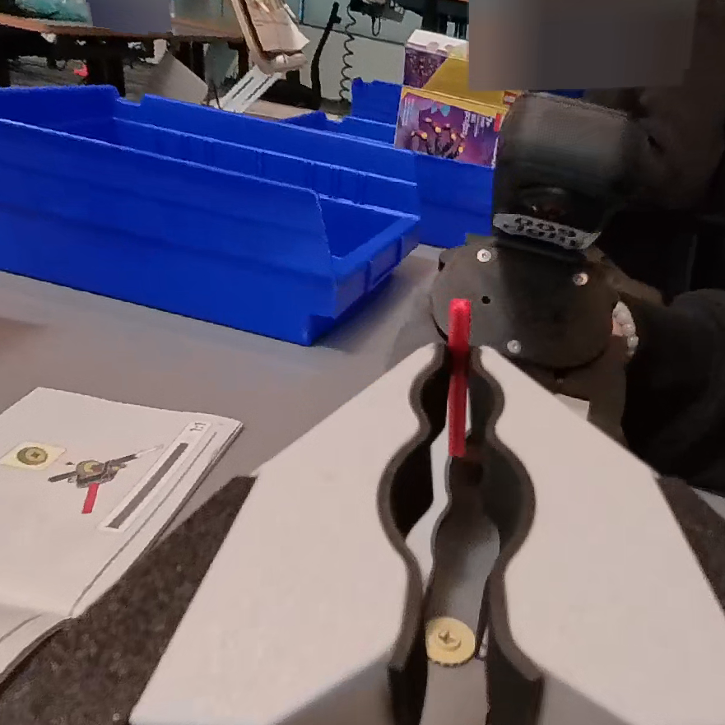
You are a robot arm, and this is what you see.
**Is the spot at x=6, y=67 located more distant from the camera compared to the spot at x=507, y=576?**
Yes

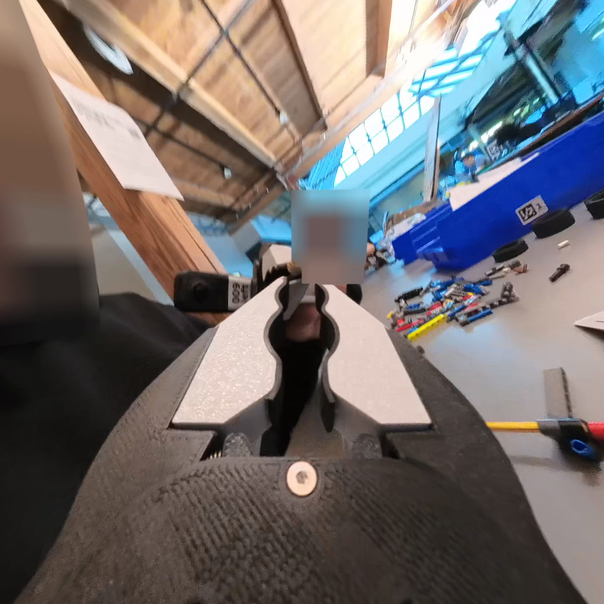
**Is the spot at x=101, y=61 located more distant from the camera compared to the spot at x=230, y=298?**
Yes

